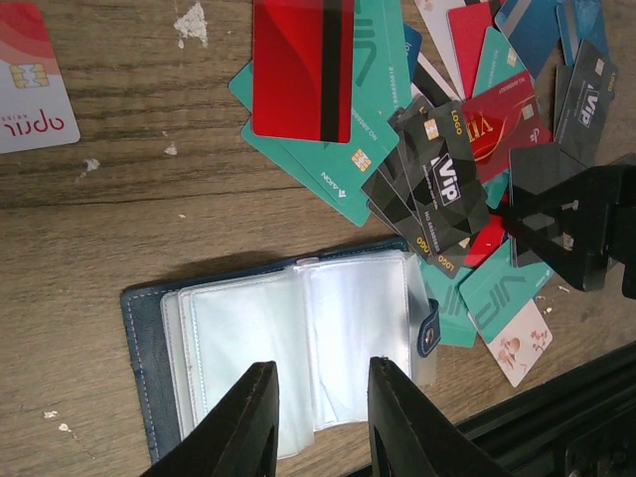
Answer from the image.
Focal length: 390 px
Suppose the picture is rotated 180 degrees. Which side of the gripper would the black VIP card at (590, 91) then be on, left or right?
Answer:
Left.
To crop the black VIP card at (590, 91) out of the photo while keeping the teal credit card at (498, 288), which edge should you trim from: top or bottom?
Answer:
Top.
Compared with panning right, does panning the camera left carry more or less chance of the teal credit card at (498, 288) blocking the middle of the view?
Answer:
Less.
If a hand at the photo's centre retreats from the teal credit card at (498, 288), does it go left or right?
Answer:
Left.
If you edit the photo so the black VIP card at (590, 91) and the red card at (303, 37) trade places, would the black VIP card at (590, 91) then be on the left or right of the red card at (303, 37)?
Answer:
Left.
